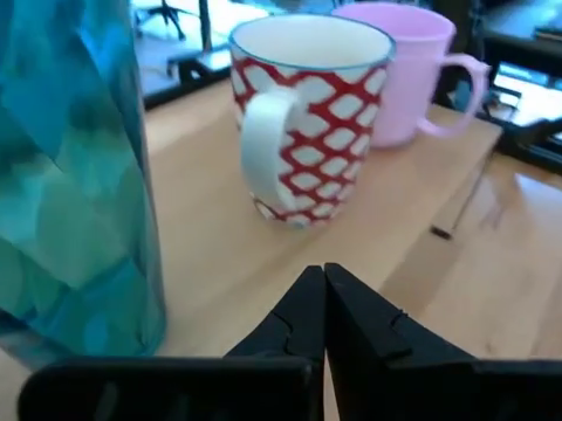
Seen from the camera, the spot at pixel (155, 38) lies at a depth of 332.6 centimetres.
The estimated depth of the spot at pixel (180, 213) from the camera is 24.0 centimetres.
Looking through the camera, the spot at pixel (341, 28) is about 22.2 centimetres away.
The z-distance from the camera to the spot at pixel (310, 138) is 18.9 centimetres.
The straight-line distance between the spot at pixel (310, 138) and the spot at pixel (303, 283) is 11.5 centimetres.
Of the pair the spot at pixel (491, 165) and the spot at pixel (303, 283), the one farther out is the spot at pixel (491, 165).
The camera's distance to the spot at pixel (395, 213) comes out to 25.7 centimetres.
